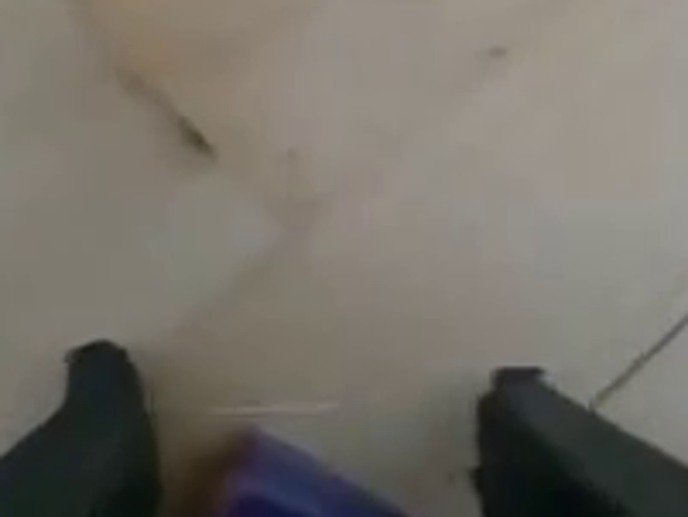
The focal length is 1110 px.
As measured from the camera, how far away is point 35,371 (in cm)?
9.7

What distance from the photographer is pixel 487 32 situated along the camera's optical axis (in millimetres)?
102

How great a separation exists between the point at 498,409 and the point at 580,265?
0.017 m

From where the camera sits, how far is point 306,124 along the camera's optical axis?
0.099 metres

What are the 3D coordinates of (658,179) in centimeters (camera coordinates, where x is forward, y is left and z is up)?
(10.7, -2.9, 0.7)

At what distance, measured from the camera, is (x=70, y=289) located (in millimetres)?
97

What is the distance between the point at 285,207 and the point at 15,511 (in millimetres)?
38

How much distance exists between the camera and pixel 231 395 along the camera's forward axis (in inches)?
3.98

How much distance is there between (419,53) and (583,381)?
0.113 ft

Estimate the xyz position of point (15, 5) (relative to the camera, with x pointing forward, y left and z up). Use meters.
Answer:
(0.093, 0.029, 0.022)

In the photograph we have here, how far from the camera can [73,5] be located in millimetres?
94

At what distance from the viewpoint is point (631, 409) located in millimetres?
109

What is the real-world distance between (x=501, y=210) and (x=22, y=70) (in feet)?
0.148

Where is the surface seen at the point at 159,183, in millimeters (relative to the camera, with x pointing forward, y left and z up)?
(97, 17, 7)

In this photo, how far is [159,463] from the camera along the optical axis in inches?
3.89

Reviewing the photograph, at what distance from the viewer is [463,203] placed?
103 millimetres
